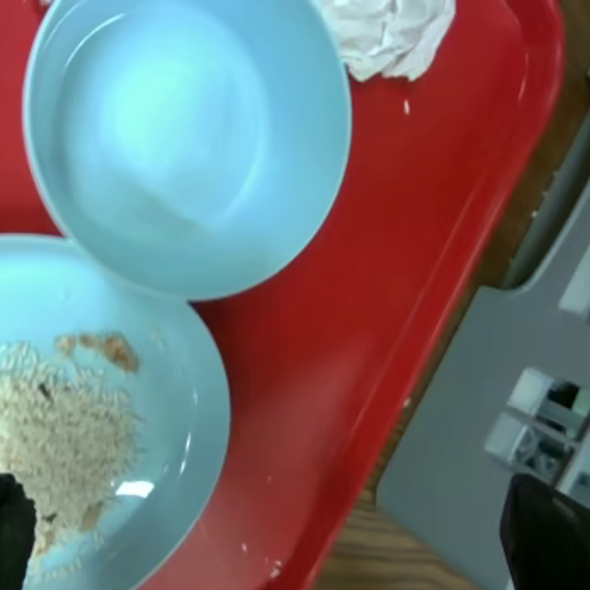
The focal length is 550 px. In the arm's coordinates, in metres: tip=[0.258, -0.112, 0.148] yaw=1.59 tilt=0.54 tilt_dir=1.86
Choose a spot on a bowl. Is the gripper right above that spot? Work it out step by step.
Bowl: pixel (189, 94)
Where the gripper would land: (72, 285)
Error right in the picture ≈ 0.053 m
Error up in the picture ≈ 0.075 m
Picture right, in the arm's axes = (cos(yaw), sin(yaw)) = (cos(1.59), sin(1.59)) = (-0.019, 1.000)
Picture up, in the arm's axes = (-sin(yaw), cos(yaw)) = (-1.000, -0.019)
Move = error right × picture right + error up × picture up = 0.053 × (-0.019, 1.000) + 0.075 × (-1.000, -0.019) = (-0.076, 0.052) m
Target = tip + move = (0.258, -0.112) + (-0.076, 0.052) = (0.182, -0.060) m
Distance to move = √((-0.076)² + 0.052²) = 0.092 m
Lined up (within 0.02 m)? 0.092 ≥ 0.02, so no
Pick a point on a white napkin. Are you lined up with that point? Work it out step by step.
White napkin: pixel (390, 31)
Where the gripper would land: (72, 285)
Error right in the picture ≈ 0.146 m
Error up in the picture ≈ 0.104 m
Picture right, in the arm's axes = (cos(yaw), sin(yaw)) = (cos(1.59), sin(1.59)) = (-0.019, 1.000)
Picture up, in the arm's axes = (-sin(yaw), cos(yaw)) = (-1.000, -0.019)
Move = error right × picture right + error up × picture up = 0.146 × (-0.019, 1.000) + 0.104 × (-1.000, -0.019) = (-0.107, 0.144) m
Target = tip + move = (0.258, -0.112) + (-0.107, 0.144) = (0.151, 0.032) m
Distance to move = √((-0.107)² + 0.144²) = 0.179 m
Lined up (within 0.02 m)? 0.179 ≥ 0.02, so no
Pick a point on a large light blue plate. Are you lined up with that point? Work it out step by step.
Large light blue plate: pixel (0, 289)
Where the gripper would land: (72, 285)
Error right in the picture ≈ -0.026 m
Error up in the picture ≈ 0.001 m
Picture right, in the arm's axes = (cos(yaw), sin(yaw)) = (cos(1.59), sin(1.59)) = (-0.019, 1.000)
Picture up, in the arm's axes = (-sin(yaw), cos(yaw)) = (-1.000, -0.019)
Move = error right × picture right + error up × picture up = -0.026 × (-0.019, 1.000) + 0.001 × (-1.000, -0.019) = (-0.001, -0.026) m
Target = tip + move = (0.258, -0.112) + (-0.001, -0.026) = (0.257, -0.138) m
Distance to move = √((-0.001)² + (-0.026)²) = 0.026 m
Lined up (within 0.02 m)? 0.026 ≥ 0.02, so no
